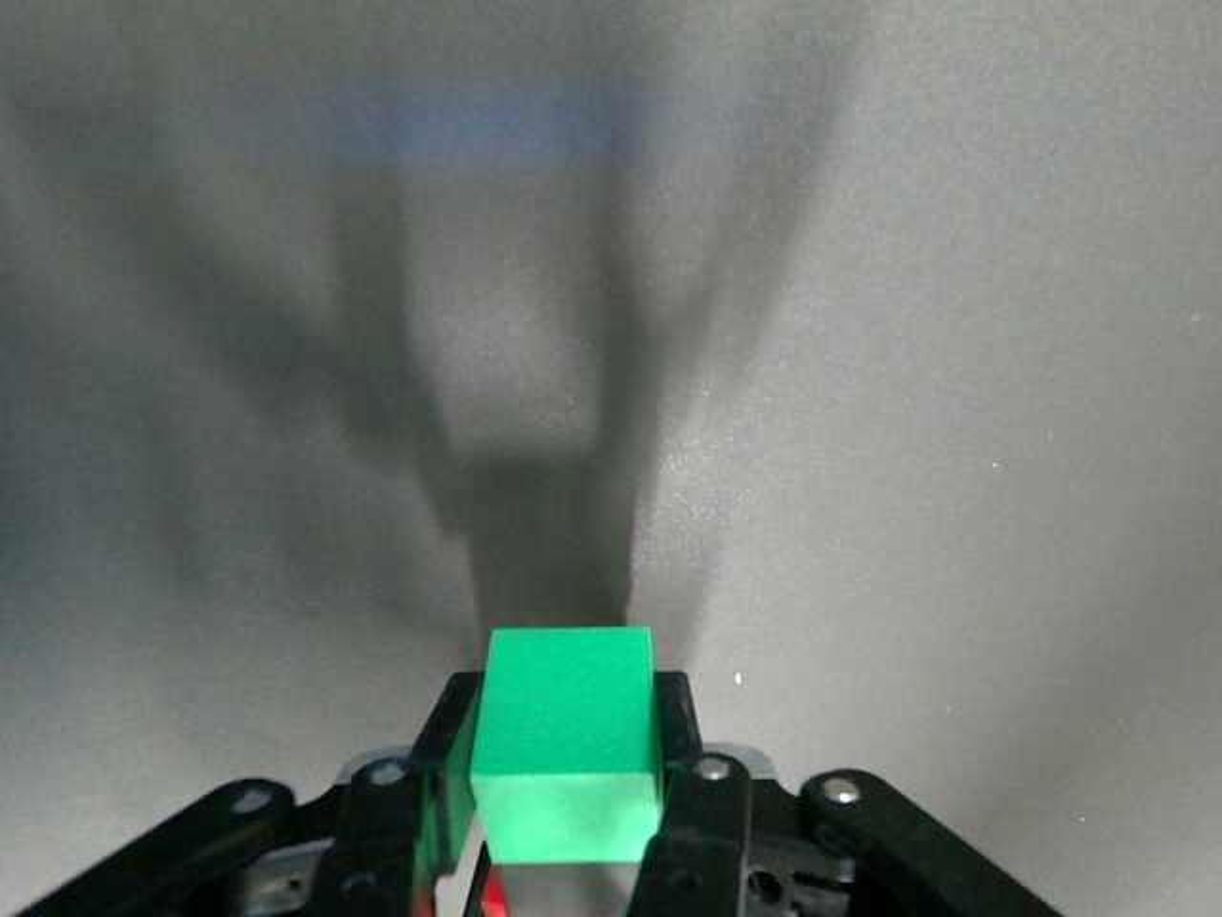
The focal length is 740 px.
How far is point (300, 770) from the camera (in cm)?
24.1
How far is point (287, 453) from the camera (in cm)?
17.2
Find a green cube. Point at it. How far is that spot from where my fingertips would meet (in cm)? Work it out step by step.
Where the fingertips would meet: pixel (570, 746), depth: about 16.4 cm
Green cube: pixel (568, 738), depth: about 13.5 cm
Forward = object depth - fingertip depth = 13.5 - 16.4 = -2.9 cm
Right of the fingertips: about 0.1 cm
Down from the fingertips: about -1.3 cm
Straight-line distance = sqrt(forward^2 + right^2 + down^2) = sqrt((-2.9)^2 + 0.1^2 + (-1.3)^2) = 3.2 cm
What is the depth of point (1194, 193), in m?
0.144
